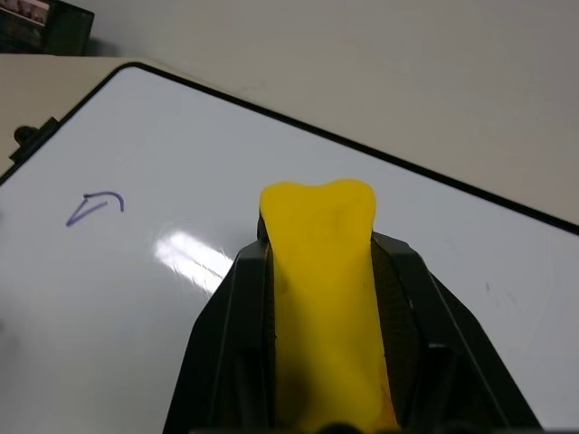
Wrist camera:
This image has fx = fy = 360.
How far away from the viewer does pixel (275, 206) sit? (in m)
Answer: 0.100 meters.
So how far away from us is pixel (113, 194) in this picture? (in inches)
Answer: 6.9 inches.
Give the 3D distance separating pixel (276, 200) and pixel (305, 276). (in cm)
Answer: 2.4 centimeters.
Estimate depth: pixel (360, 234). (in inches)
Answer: 3.8 inches.
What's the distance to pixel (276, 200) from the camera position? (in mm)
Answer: 102 millimeters.
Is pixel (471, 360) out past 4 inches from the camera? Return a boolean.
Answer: False
